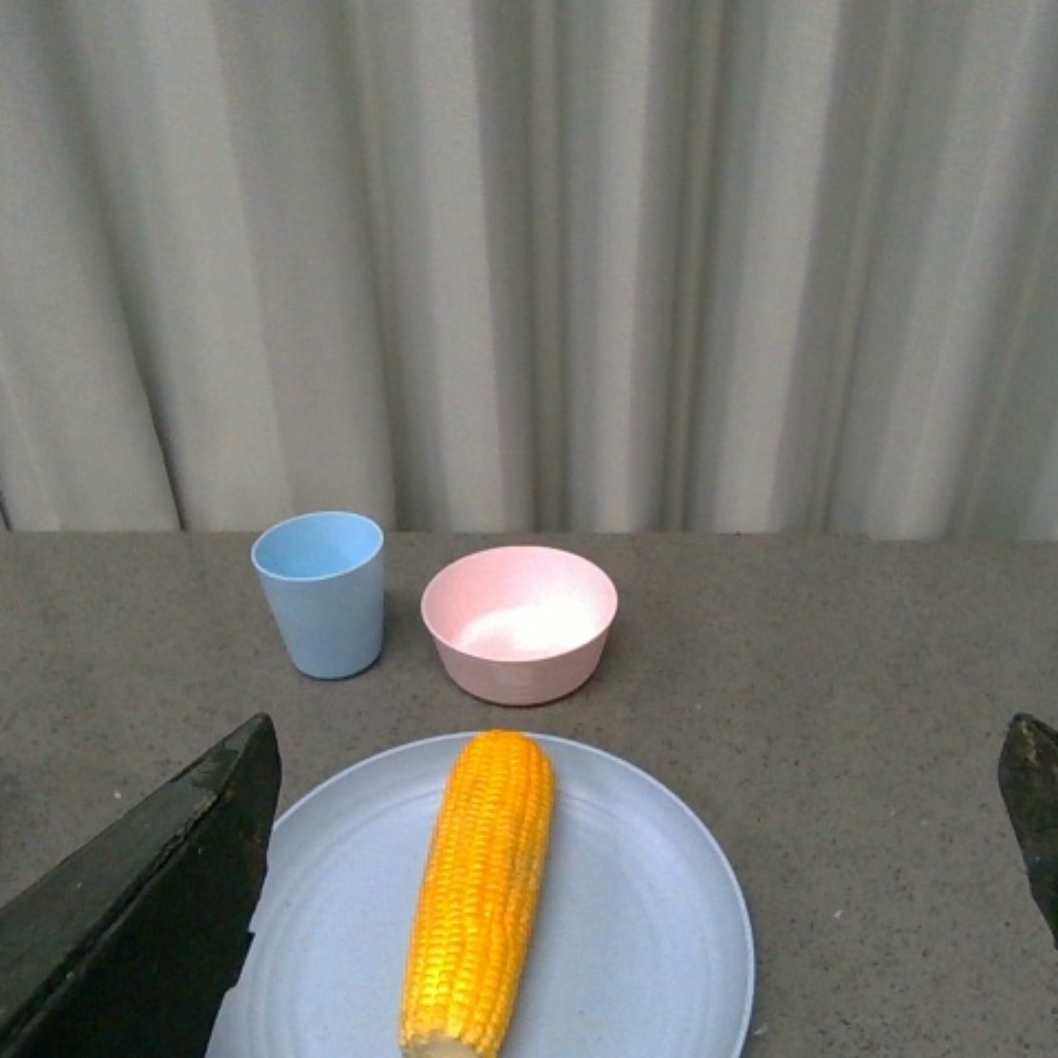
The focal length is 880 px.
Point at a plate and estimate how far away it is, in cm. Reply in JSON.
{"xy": [642, 946], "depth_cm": 37.8}
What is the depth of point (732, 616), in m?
0.604
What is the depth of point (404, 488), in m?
0.725
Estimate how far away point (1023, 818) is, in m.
0.095
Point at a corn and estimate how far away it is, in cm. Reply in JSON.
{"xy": [474, 915], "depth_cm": 34.5}
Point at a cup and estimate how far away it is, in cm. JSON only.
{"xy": [342, 549], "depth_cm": 56.3}
